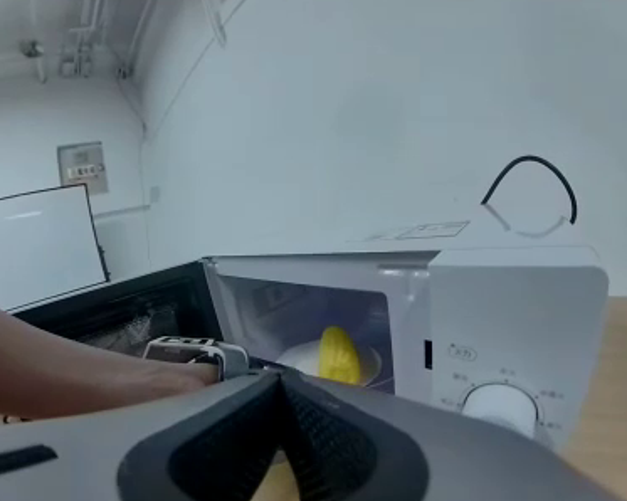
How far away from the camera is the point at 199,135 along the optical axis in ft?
4.339

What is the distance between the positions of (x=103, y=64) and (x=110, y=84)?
21.4cm

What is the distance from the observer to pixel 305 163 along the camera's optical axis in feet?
2.874

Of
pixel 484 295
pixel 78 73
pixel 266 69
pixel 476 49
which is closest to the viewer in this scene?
pixel 484 295

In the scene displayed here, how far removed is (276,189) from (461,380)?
0.971m

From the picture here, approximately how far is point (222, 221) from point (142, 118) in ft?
5.606

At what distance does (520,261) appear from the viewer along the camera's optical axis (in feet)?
0.306

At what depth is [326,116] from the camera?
2.524ft

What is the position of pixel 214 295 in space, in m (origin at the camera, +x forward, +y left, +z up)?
(0.352, 0.145, -0.067)

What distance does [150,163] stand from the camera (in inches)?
78.56

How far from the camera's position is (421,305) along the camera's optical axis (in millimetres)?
151

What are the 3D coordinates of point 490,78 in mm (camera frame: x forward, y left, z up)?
(459, -415, 388)

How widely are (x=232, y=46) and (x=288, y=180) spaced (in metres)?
0.751

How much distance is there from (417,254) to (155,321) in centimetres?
34.2

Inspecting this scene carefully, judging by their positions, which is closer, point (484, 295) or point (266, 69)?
point (484, 295)

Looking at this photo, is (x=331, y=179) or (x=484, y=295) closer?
(x=484, y=295)

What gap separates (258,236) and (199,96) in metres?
0.918

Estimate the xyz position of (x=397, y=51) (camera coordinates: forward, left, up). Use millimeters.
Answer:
(569, -239, 534)

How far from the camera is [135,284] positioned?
28.9 centimetres

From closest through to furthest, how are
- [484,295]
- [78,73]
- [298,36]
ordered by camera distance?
1. [484,295]
2. [298,36]
3. [78,73]

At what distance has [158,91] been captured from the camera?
5.247 feet

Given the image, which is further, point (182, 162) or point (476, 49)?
point (182, 162)

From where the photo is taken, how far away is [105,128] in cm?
176.3
